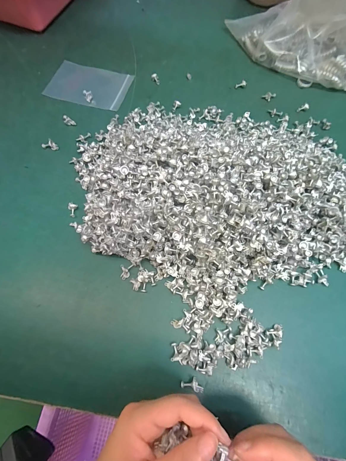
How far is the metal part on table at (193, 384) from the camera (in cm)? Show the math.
Endpoints: (180, 382), (203, 390)
Actual size ≈ 2.2 cm
Size in the image = √((203 − 180)² + (390 − 382)²) = 24 px
Focal length ≈ 240 px
Distance = focal length × actual size ÷ size in the image = 240 × 2.2 ÷ 24 = 22.0 cm
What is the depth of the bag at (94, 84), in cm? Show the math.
Endpoints: (52, 77), (126, 93)
Actual size ≈ 11.8 cm
Size in the image = √((126 − 52)² + (93 − 77)²) = 76 px
Distance = focal length × actual size ÷ size in the image = 240 × 11.8 ÷ 76 = 37.3 cm
